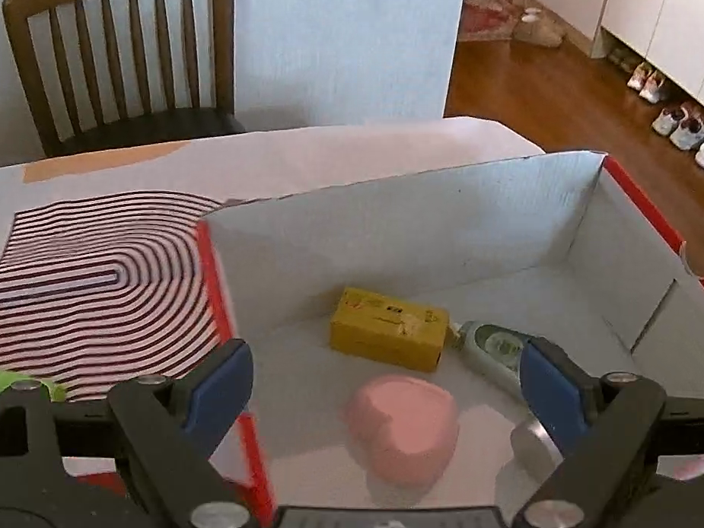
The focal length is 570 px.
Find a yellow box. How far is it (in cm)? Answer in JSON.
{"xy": [390, 328], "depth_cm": 35.3}
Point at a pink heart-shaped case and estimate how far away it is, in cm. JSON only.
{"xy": [403, 429], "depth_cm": 31.1}
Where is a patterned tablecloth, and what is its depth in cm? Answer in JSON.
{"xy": [90, 269], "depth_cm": 37.9}
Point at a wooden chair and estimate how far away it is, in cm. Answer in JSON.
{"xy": [128, 41], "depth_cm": 103.8}
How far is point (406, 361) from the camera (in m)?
0.363
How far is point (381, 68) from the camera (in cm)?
132.4
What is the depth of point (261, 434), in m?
0.321
